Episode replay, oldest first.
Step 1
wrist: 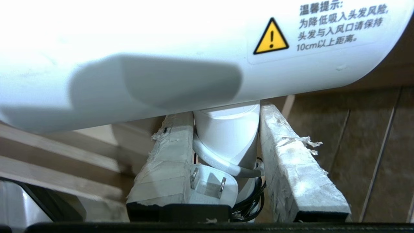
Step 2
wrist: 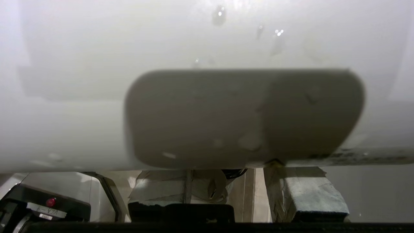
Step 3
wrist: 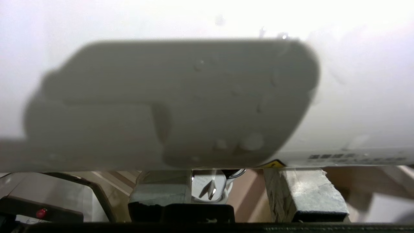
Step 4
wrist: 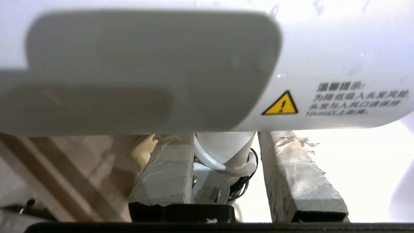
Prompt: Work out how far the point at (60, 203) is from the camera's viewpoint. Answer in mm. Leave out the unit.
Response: 550

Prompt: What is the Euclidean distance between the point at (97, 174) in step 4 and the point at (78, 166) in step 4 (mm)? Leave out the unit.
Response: 68

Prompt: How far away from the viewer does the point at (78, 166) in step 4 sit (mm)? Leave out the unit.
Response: 727

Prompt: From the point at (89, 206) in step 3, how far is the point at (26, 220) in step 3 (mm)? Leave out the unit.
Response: 163

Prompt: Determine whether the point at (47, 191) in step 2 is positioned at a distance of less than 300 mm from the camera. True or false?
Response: false

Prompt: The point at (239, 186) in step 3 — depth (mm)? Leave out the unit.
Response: 852

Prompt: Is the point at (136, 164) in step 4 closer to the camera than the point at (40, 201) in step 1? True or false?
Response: false

